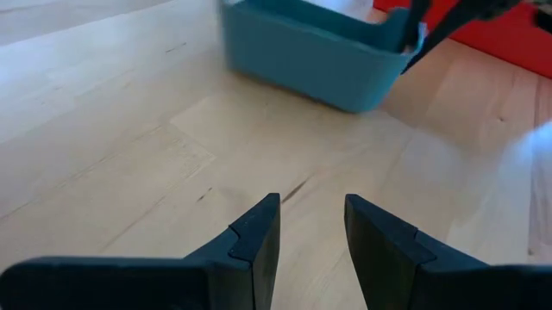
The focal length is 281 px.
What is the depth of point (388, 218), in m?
0.080
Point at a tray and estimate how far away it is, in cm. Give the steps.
Location: (311, 51)
Endpoints: (222, 39), (405, 64)
Size in pixels = sqrt((405 - 222)**2 + (64 - 39)**2) = 185 px
Physical size ~ 13.4 cm
Distance = focal length * physical size / size in pixels = 281 * 13.4 / 185 = 20.4 cm
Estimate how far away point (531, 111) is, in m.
0.289
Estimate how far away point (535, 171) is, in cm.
22.8
